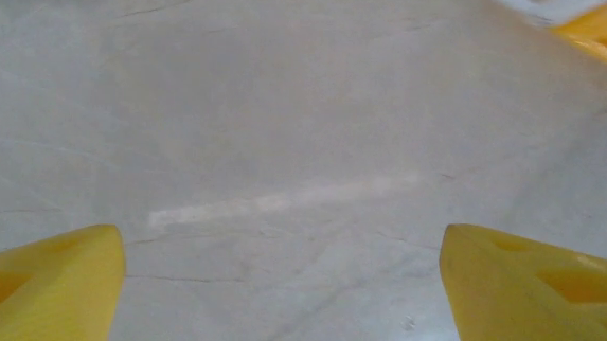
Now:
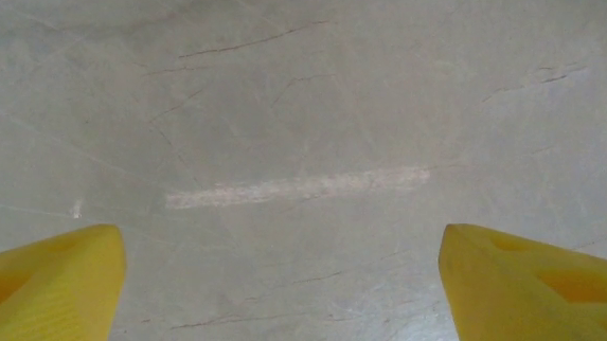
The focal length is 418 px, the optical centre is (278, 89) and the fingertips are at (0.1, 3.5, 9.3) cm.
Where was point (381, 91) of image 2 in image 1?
[278, 40]
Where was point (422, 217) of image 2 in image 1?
[328, 145]
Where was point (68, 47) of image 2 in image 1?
[36, 11]
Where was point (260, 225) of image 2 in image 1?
[194, 151]
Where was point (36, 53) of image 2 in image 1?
[12, 16]
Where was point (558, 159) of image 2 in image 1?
[434, 94]
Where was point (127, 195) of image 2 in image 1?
[87, 127]
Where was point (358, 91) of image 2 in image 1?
[259, 40]
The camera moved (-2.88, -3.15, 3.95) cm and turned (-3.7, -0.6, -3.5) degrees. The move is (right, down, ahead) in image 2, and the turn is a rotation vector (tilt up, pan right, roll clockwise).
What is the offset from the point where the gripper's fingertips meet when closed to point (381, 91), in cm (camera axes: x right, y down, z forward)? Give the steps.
Same point in image 1: (278, 40)
Lens distortion: small
Without the rotation = (278, 40) rotated by (3.7, 0.6, 3.5) degrees = (286, 13)
Disparity in x = 286 − 381 = -95 px
Pixels from centre = 286 − 278 = 8 px
Depth = (focal length × move right − pixels from centre × move ahead) ÷ disparity = (418 × (-2.88) − 8 × 3.95) ÷ (-95) = (-1203.84 − 31.6) ÷ (-95) = -1235.44 ÷ (-95) = 13.0 cm
Right of the camera = (x − centre x) × depth ÷ focal length = (381 − 278) × 13.0 ÷ 418 = 3.2 cm
Down from the camera = (y − centre y) × depth ÷ focal length = (91 − 89) × 13.0 ÷ 418 = 0.1 cm
From the fingertips = (right, down, depth) − fingertips = (3.2, 0.1, 13.0) − (0.1, 3.5, 9.3) = (3.1, -3.4, 3.7) cm
Between the fingers? no
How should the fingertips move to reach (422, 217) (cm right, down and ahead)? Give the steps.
Same point in image 1: (328, 145)
Lens distortion: small
Without the rotation = (328, 145) rotated by (3.7, 0.6, 3.5) degrees = (329, 121)
Disparity in y = 121 − 217 = -96 px
Pixels from centre = 121 − 89 = 32 px
Depth = (focal length × move down − pixels from centre × move ahead) ÷ disparity = (418 × (-3.15) − 32 × 3.95) ÷ (-96) = (-1316.7 − 126.4) ÷ (-96) = -1443.1 ÷ (-96) = 15.0 cm
Right of the camera = (x − centre x) × depth ÷ focal length = (422 − 278) × 15.0 ÷ 418 = 5.2 cm
Down from the camera = (y − centre y) × depth ÷ focal length = (217 − 89) × 15.0 ÷ 418 = 4.6 cm
From the fingertips = (right, down, depth) − fingertips = (5.2, 4.6, 15.0) − (0.1, 3.5, 9.3) = (5.1, 1.1, 5.7) cm
Between the fingers? no
